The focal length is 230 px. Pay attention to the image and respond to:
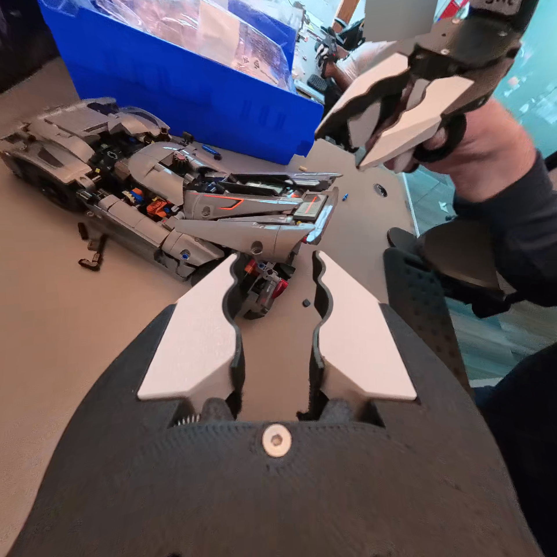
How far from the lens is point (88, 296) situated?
0.194 m

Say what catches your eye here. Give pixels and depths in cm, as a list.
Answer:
- grey lego car [168, 193]: 18.7 cm
- tabletop [45, 301]: 18.2 cm
- blue bin [180, 87]: 25.9 cm

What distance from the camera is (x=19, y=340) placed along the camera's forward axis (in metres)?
0.167

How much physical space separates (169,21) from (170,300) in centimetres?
26.2

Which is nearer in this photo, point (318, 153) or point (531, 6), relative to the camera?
point (531, 6)

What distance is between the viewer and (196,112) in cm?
28.7

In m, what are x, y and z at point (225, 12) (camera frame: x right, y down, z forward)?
(-0.058, -0.290, 0.255)

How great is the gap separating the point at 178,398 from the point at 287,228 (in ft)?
0.353

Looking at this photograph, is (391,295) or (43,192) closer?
(43,192)

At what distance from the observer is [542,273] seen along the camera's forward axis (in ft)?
0.888

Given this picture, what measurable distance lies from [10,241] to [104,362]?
0.418 ft

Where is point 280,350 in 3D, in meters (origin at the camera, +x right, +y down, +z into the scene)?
(0.002, 0.073, 0.238)

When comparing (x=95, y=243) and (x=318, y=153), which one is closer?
(x=95, y=243)

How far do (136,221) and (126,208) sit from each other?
0.013 metres

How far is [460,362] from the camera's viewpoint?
0.985ft

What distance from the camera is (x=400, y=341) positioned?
7.6 cm

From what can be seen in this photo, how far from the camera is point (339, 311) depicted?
3.48 inches

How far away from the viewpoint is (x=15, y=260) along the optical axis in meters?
0.186
